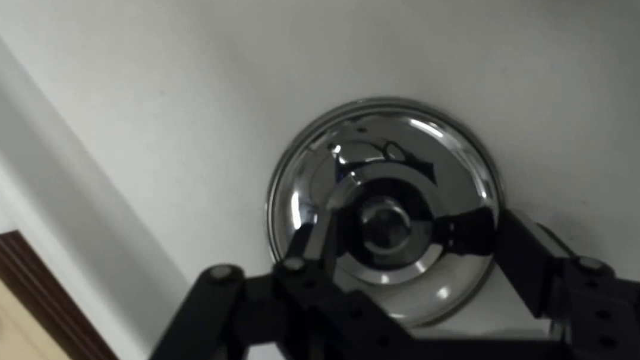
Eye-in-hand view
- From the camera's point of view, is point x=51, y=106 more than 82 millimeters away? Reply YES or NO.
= YES.
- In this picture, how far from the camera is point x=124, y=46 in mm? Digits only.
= 177
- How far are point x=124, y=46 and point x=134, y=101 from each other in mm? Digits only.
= 22
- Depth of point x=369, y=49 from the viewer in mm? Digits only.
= 166
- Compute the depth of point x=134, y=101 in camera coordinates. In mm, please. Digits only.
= 178
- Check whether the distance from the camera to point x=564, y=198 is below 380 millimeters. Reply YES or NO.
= YES.
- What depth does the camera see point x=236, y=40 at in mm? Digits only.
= 171
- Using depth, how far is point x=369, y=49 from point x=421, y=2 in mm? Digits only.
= 25
